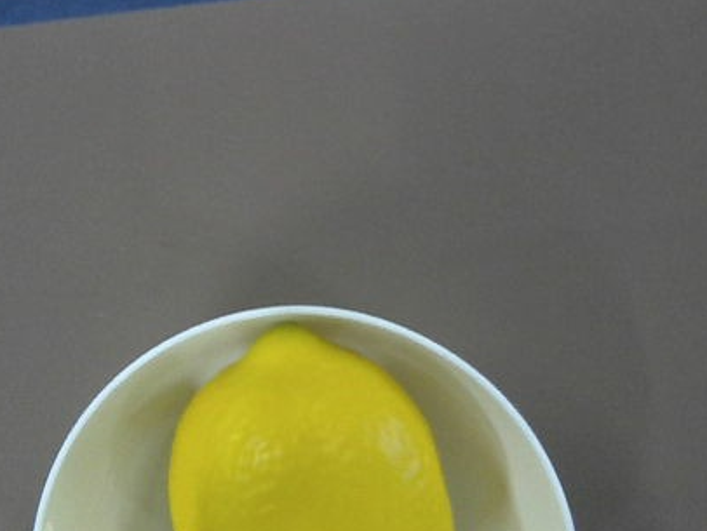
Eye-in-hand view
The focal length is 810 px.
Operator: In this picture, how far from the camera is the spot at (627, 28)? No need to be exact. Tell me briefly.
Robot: The estimated depth of the spot at (627, 28) from the camera is 225 millimeters.
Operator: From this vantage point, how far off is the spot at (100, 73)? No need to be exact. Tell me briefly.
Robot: The z-distance from the camera to the spot at (100, 73) is 220 millimeters.
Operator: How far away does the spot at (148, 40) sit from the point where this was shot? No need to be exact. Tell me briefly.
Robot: The spot at (148, 40) lies at roughly 220 millimeters from the camera.
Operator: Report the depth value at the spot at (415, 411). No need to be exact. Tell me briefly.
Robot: From where the picture was taken, the spot at (415, 411) is about 202 millimeters away.
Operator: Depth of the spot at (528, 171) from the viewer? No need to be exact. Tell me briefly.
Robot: Relative to the camera, the spot at (528, 171) sits at a depth of 225 millimeters.
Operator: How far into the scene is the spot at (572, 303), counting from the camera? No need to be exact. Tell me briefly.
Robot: The spot at (572, 303) lies at roughly 226 millimeters from the camera.
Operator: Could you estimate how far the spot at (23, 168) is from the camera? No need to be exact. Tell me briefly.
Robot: The spot at (23, 168) is at a depth of 220 millimeters.
